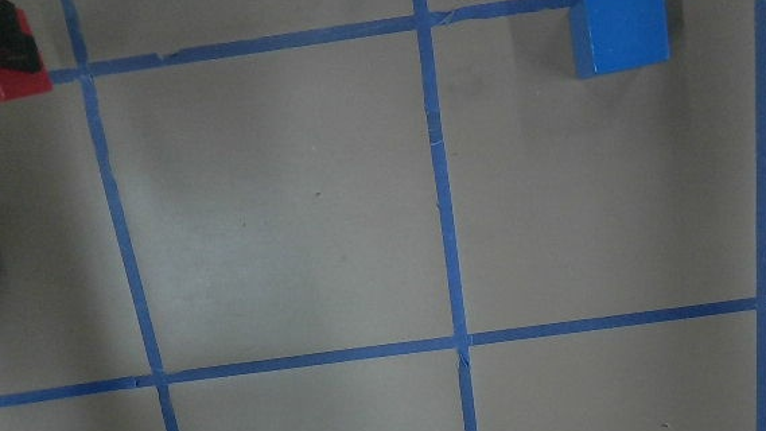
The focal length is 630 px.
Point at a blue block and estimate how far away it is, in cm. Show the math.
Location: (621, 20)
Edge pixels: (573, 37), (665, 20)
Apparent size = sqrt((665 - 573)^2 + (37 - 20)^2) = 94 px
Actual size: about 6.0 cm
Distance = focal length * actual size / apparent size = 630 * 6.0 / 94 = 40.2 cm
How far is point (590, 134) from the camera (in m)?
0.461
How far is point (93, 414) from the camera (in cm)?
51.6
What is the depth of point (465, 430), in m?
0.519
